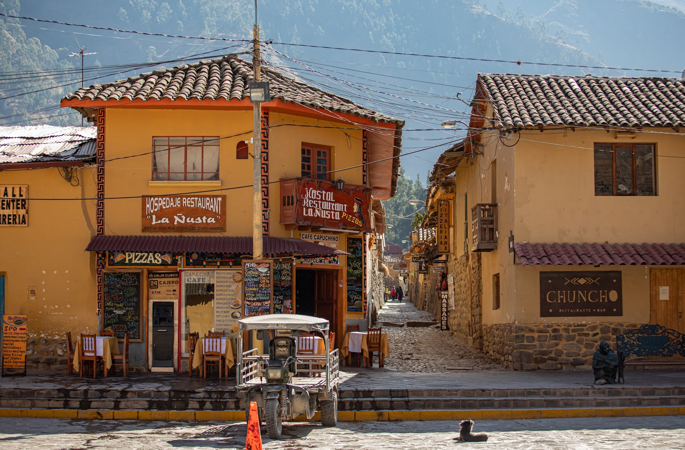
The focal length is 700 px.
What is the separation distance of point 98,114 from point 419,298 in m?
39.9

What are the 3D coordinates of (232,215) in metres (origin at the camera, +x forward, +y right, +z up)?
(17.67, -2.75, 0.24)

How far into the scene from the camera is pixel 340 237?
63.8 ft

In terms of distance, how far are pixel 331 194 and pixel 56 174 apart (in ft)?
23.0

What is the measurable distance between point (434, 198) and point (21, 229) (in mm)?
20025

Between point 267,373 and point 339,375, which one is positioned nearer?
point 267,373

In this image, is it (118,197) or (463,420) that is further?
(118,197)

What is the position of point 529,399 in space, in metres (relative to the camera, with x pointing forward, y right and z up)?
(13.55, 3.61, -3.36)

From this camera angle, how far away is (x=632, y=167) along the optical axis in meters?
18.7

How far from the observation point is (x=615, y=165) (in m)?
18.7

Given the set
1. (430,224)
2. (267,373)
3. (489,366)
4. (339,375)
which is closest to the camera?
(267,373)

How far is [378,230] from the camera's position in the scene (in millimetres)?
37562

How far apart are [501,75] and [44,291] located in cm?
1464

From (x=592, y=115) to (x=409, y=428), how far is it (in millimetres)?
10747

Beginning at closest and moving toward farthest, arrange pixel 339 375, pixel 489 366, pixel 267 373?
pixel 267 373 → pixel 339 375 → pixel 489 366

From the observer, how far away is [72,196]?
17.8 metres

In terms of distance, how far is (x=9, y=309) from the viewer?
17703 millimetres

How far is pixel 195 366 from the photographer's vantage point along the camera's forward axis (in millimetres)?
16125

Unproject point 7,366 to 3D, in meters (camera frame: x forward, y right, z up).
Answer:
(16.06, -7.64, -3.23)

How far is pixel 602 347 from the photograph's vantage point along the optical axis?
49.1 ft

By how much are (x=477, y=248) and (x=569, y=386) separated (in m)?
6.51

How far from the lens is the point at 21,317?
1627cm

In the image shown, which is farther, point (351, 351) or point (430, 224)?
point (430, 224)
